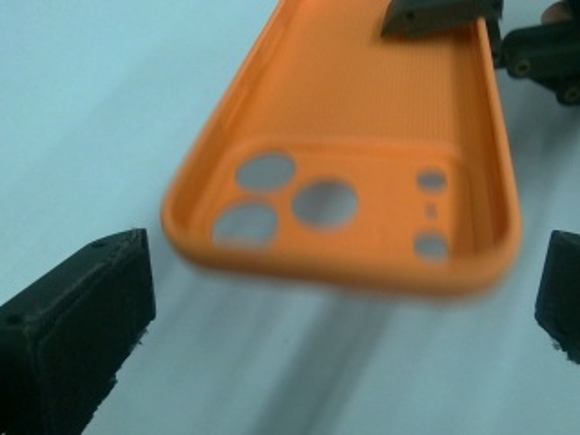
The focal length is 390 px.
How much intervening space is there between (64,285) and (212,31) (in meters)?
0.224

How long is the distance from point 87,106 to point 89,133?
0.063 ft

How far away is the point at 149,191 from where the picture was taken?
0.681 ft

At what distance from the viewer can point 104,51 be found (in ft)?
0.804

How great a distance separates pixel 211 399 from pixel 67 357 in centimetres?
12.0

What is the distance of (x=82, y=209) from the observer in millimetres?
205

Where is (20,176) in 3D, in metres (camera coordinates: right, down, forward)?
(-0.141, -0.021, 0.213)

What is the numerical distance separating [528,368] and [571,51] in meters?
0.135

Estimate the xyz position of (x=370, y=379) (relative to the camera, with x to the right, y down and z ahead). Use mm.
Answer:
(35, 71, 169)

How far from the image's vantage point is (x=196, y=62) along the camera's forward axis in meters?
0.240

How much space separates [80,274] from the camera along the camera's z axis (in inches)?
2.69

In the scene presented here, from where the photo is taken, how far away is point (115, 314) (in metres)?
0.075

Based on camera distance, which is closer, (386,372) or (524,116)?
(386,372)

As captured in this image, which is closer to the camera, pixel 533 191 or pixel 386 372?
pixel 386 372

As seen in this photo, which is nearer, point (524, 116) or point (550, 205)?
point (550, 205)

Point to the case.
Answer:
(352, 164)

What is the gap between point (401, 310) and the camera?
18.0 centimetres

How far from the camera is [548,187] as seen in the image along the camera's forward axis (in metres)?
0.203
